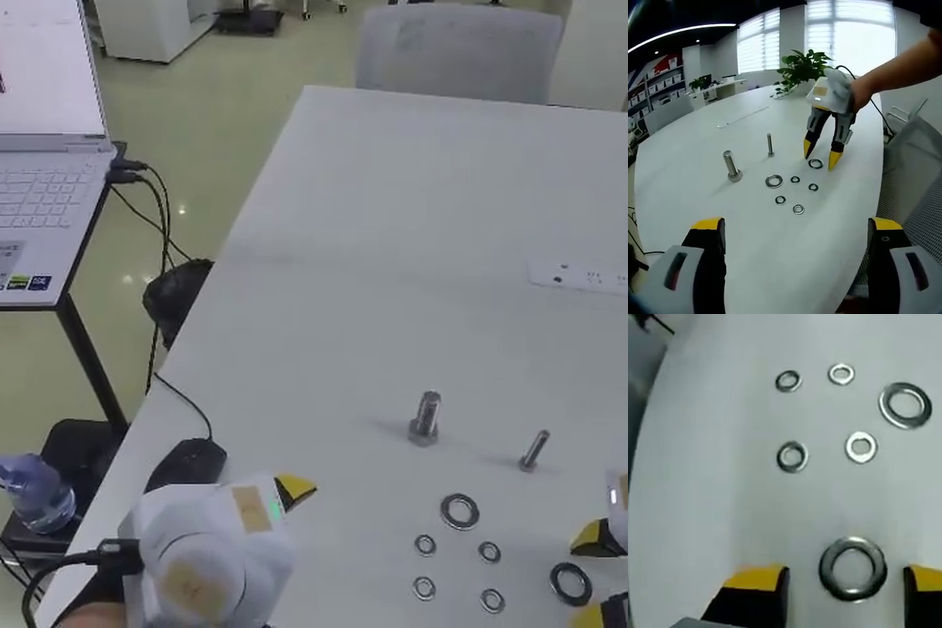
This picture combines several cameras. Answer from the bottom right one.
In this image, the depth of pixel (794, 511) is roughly 136 millimetres.
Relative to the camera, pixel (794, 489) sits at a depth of 140 millimetres.
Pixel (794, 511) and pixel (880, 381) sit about 102 millimetres from each other.
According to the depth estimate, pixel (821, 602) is 117 millimetres from the camera.
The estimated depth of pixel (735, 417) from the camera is 167 millimetres.
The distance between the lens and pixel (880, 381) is 152 millimetres.
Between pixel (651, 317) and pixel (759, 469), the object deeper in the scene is pixel (651, 317).
